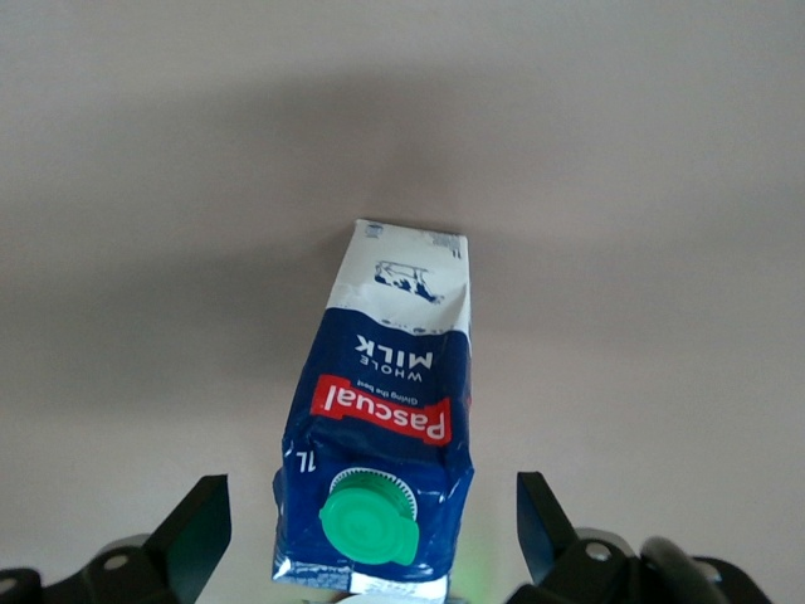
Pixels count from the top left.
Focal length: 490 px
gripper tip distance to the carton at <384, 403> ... 35 mm
